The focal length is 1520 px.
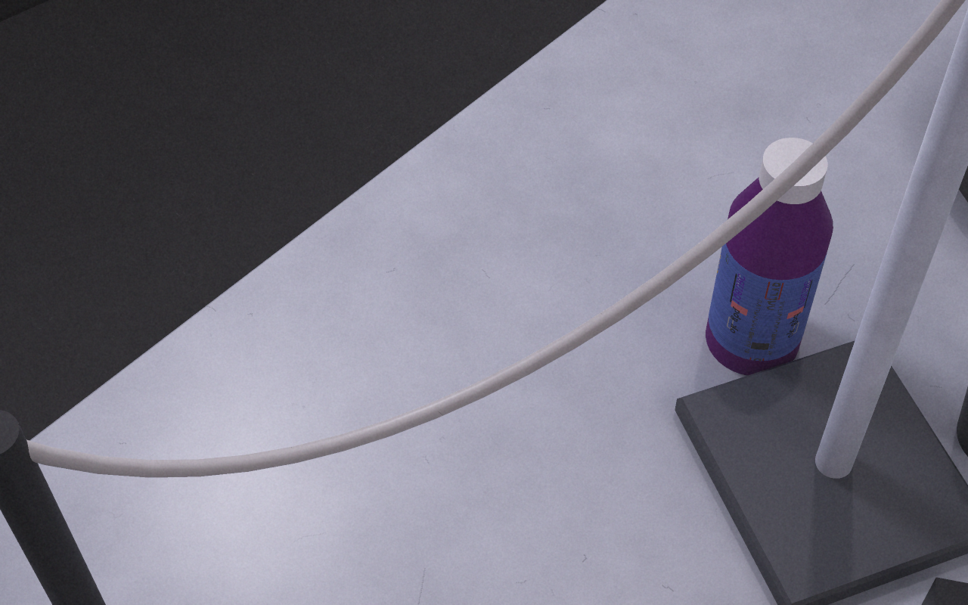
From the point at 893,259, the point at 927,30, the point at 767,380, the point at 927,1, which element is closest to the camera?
the point at 927,30

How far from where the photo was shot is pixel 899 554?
728mm

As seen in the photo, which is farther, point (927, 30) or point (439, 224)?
point (439, 224)

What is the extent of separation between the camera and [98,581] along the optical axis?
2.422 ft

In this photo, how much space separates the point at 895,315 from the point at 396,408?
0.898ft

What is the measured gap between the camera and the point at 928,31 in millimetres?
505

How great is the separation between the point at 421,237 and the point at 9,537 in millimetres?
276

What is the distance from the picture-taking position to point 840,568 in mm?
724

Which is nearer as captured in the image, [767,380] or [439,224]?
[767,380]

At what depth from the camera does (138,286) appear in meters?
1.89

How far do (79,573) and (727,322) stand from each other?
14.22 inches

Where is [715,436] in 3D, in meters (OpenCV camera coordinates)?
(0.117, 0.068, 0.767)

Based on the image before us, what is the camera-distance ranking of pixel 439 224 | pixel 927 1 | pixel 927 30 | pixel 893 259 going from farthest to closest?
pixel 927 1 → pixel 439 224 → pixel 893 259 → pixel 927 30

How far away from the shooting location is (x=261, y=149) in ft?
6.63

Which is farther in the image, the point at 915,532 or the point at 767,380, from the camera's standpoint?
the point at 767,380

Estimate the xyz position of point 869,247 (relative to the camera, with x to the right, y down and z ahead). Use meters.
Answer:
(0.218, -0.031, 0.858)

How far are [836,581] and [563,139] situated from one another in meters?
0.32

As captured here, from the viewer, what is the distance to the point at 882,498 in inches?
29.37

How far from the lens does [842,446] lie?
0.73 m

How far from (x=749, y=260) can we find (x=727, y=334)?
66 millimetres

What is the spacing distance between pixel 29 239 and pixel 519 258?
1.23 metres

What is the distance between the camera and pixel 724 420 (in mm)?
773

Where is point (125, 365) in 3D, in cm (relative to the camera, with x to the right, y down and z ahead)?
(-42.9, 7.6, 181.6)
